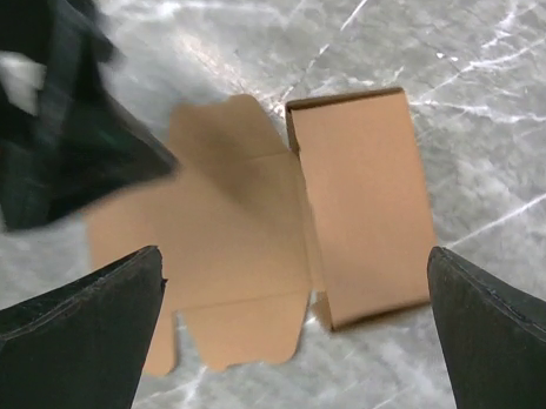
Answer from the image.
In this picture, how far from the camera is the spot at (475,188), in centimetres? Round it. 32 centimetres
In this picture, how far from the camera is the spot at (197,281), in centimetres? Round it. 34 centimetres
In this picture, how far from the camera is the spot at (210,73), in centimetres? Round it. 35 centimetres
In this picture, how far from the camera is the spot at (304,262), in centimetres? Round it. 33 centimetres
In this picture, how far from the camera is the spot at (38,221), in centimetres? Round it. 19 centimetres
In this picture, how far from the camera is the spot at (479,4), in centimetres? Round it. 32 centimetres
